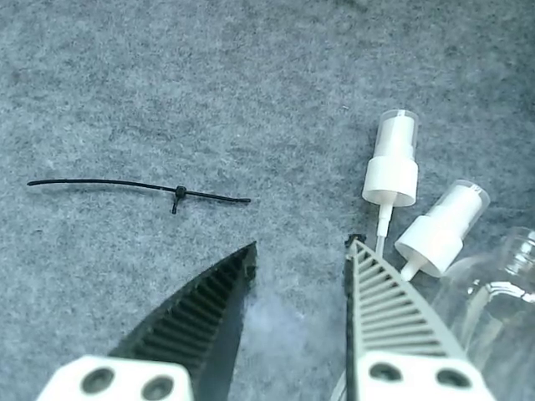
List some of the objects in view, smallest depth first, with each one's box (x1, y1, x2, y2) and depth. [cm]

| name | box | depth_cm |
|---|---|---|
| white spray pump | [395, 180, 490, 281] | 15.7 |
| white spray pump | [363, 109, 418, 256] | 16.2 |
| clear plastic bottle | [433, 227, 535, 401] | 16.8 |
| black zip tie | [27, 179, 251, 214] | 18.4 |

